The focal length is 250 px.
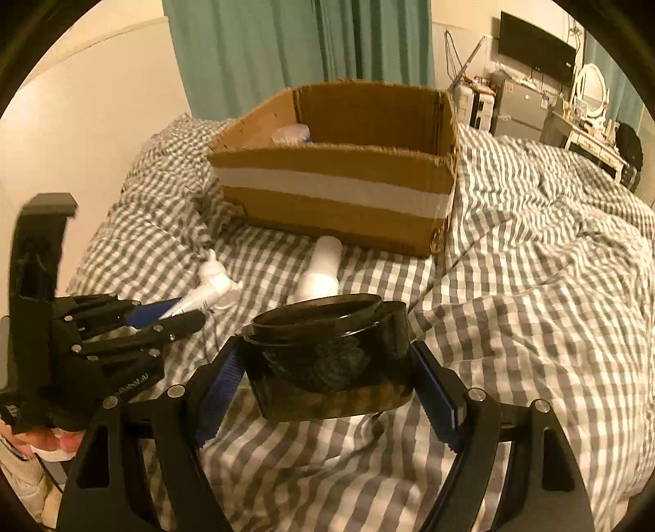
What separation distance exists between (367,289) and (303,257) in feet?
0.29

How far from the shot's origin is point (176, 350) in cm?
24.3

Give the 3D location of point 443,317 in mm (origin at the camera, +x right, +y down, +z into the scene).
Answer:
(98, 36, 193)

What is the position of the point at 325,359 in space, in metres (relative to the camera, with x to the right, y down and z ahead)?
(-0.001, 0.030, 0.085)

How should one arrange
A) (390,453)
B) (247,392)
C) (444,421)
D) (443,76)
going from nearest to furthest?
1. (444,421)
2. (390,453)
3. (247,392)
4. (443,76)

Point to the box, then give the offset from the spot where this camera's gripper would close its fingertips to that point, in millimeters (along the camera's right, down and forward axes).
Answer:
(336,197), offset (8, -114, 116)

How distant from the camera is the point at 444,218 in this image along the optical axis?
227 millimetres

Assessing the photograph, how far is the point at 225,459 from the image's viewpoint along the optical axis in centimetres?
13.7

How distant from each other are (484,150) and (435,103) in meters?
0.17

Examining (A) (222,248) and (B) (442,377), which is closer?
(B) (442,377)

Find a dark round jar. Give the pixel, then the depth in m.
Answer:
(328,352), 0.085 m

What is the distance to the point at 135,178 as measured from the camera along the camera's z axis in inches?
18.39

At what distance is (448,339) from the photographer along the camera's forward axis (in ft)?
0.62

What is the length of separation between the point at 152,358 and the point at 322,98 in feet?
1.42

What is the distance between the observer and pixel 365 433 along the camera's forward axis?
0.508 ft

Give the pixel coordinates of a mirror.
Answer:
(590, 90)

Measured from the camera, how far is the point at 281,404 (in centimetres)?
9.2

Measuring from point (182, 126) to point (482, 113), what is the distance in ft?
5.83

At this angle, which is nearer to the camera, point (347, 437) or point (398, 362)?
point (398, 362)

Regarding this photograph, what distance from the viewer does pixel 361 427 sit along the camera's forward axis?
0.16m
